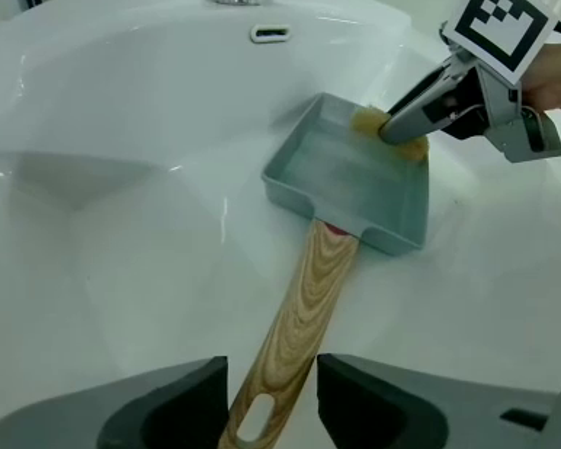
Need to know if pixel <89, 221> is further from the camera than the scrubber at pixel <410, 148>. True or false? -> false
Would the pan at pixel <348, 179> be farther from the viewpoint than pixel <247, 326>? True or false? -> true
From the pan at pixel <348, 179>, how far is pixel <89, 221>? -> around 27.4 cm
